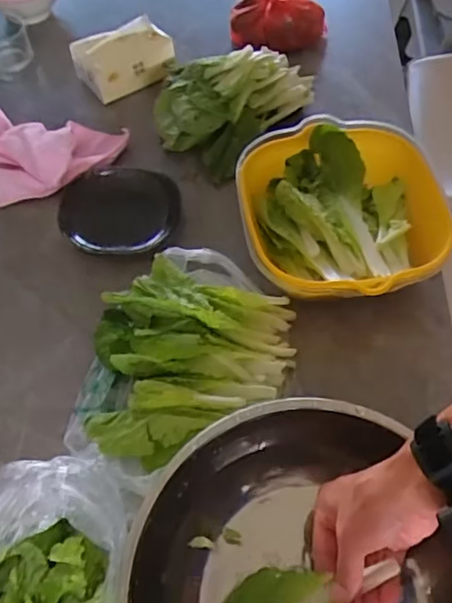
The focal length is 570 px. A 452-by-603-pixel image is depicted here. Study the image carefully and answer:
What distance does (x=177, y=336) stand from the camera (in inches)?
24.02

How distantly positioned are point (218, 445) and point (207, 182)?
376 mm

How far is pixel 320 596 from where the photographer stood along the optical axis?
0.493 m

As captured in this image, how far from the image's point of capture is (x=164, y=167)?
773mm

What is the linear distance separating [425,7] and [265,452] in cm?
174.2

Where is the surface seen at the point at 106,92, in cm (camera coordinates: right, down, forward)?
(-17.7, -30.9, 83.6)

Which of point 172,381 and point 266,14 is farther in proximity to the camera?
point 266,14

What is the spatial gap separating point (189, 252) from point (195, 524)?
0.979ft

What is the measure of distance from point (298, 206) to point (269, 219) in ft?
0.122

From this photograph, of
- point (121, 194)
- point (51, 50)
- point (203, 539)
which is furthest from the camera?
point (51, 50)

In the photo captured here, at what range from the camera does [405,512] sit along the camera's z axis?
0.448m

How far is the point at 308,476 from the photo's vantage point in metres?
0.561

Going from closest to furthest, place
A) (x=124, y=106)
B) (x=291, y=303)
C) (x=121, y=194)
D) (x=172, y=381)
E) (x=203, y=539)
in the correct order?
(x=203, y=539) < (x=172, y=381) < (x=291, y=303) < (x=121, y=194) < (x=124, y=106)

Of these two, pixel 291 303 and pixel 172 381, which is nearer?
pixel 172 381

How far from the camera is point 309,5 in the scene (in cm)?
90.7

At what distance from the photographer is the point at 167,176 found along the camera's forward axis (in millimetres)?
761

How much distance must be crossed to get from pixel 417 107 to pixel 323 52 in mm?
500

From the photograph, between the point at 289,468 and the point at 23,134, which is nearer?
the point at 289,468

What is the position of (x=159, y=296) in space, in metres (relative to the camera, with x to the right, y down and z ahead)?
(-0.071, -0.006, 0.613)

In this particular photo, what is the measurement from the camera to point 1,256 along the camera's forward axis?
72.6cm

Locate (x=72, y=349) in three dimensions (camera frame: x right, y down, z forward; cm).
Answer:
(-17.2, 5.3, 65.7)

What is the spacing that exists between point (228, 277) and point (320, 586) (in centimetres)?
33.4

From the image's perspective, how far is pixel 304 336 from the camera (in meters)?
0.650
